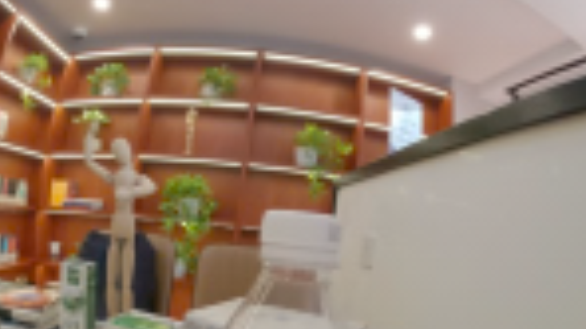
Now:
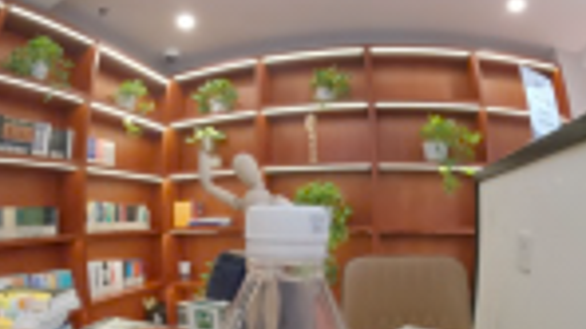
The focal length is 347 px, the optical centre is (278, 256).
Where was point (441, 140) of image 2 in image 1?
[313, 148]
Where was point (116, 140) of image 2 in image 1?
[11, 112]
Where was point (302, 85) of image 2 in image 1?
[191, 79]
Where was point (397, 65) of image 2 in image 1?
[287, 73]
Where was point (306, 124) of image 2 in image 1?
[187, 118]
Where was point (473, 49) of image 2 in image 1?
[365, 67]
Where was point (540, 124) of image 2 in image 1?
[397, 140]
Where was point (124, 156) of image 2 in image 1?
[15, 129]
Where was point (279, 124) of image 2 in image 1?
[161, 115]
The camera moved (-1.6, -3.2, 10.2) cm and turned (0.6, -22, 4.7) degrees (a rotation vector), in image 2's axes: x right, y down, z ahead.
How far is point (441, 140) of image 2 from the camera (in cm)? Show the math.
Same point in image 1: (313, 148)
Lens distortion: too large to triangulate
Depth ~ 191.1 cm
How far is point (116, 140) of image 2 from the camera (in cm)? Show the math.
Same point in image 1: (11, 112)
Lens distortion: too large to triangulate
Depth ~ 224.0 cm
